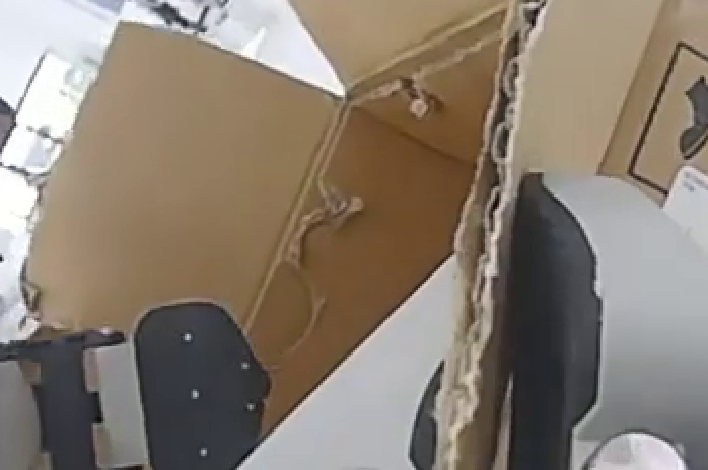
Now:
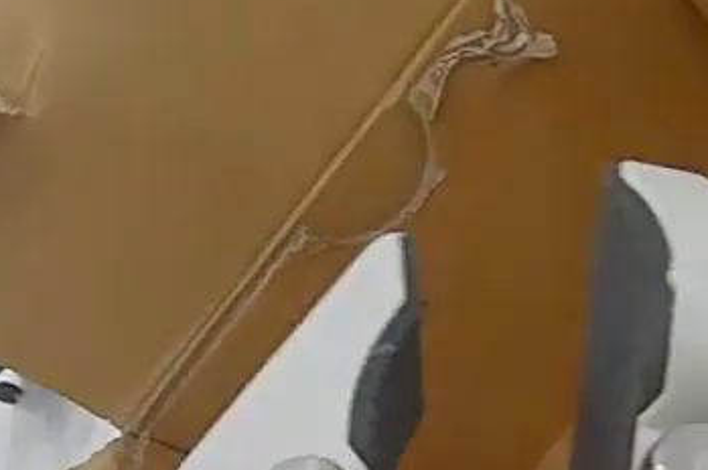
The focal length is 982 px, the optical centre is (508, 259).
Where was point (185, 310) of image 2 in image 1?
hidden
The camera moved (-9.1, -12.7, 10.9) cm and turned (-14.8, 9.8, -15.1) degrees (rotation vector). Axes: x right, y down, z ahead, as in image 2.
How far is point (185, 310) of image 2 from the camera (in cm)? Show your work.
Same point in image 1: hidden, so can't triangulate
Depth by eye ≈ 30.2 cm
